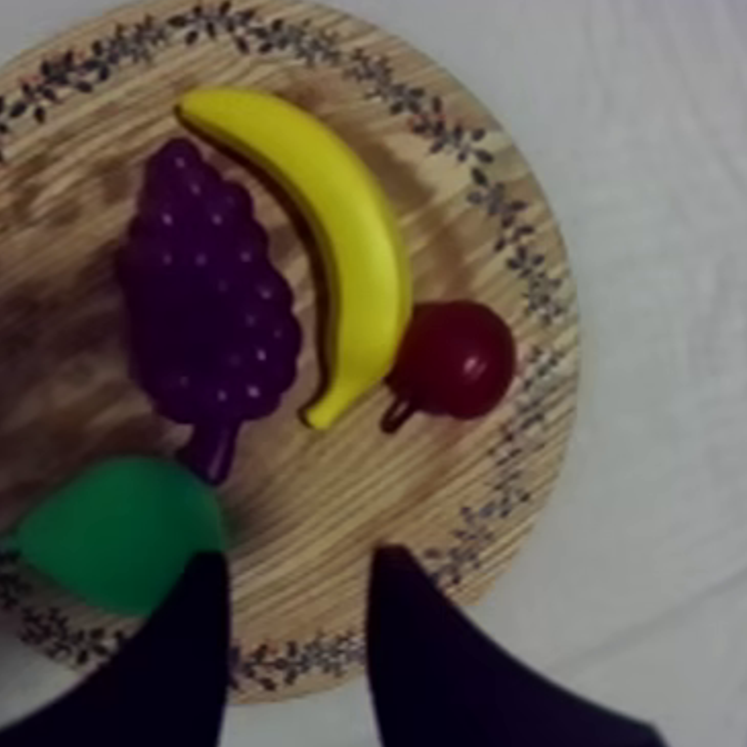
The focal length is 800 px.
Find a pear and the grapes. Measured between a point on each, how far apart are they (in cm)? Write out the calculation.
Pear: pixel (117, 535), depth ≈ 30.4 cm
Grapes: pixel (207, 299), depth ≈ 30.5 cm
Difference in the image plane ≈ 9.9 cm
Depth difference = 30.5 - 30.4 = 0.1 cm
Total distance = √(difference in the image plane² + depth difference²) = √(9.9² + 0.1²) = 9.9 cm
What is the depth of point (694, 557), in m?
0.372
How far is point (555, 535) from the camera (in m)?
0.367
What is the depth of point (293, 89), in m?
0.349
